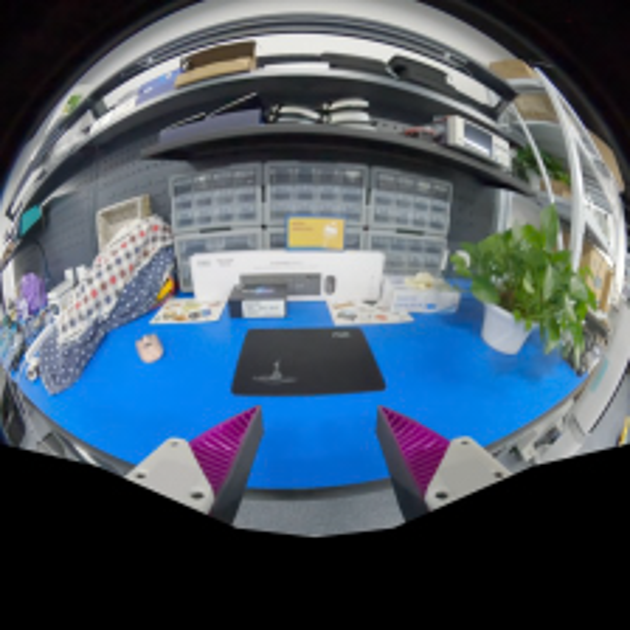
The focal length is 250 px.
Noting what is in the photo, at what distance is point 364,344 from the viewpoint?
51.6cm

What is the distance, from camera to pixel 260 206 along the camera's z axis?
62.5 cm

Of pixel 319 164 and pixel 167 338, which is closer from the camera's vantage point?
pixel 167 338

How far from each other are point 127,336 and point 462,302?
3.351 ft

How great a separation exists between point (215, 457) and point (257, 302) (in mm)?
515

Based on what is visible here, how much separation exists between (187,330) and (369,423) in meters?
0.465

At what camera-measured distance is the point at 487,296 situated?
428mm

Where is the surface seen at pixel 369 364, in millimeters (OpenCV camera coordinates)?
(104, 96, 457)

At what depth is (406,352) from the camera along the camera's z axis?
1.617 feet

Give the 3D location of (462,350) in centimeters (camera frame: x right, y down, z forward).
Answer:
(34.4, 8.4, 49.7)

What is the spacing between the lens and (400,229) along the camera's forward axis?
2.232ft

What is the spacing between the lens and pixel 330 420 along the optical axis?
0.344m

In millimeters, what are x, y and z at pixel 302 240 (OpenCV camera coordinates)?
(-34, -190, 616)

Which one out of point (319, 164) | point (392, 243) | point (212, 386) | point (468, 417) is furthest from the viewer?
point (392, 243)

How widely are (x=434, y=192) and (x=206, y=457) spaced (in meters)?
0.801

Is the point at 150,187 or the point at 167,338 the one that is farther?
the point at 150,187

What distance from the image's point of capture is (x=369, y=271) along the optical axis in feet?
2.202

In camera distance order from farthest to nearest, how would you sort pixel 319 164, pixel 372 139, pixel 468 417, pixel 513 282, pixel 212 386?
pixel 319 164 → pixel 513 282 → pixel 372 139 → pixel 212 386 → pixel 468 417

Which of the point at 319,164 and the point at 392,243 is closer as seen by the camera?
the point at 319,164

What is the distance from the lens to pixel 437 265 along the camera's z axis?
748mm

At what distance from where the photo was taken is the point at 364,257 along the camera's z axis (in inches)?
25.61

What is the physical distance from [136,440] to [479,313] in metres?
0.914

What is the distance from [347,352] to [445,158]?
571mm
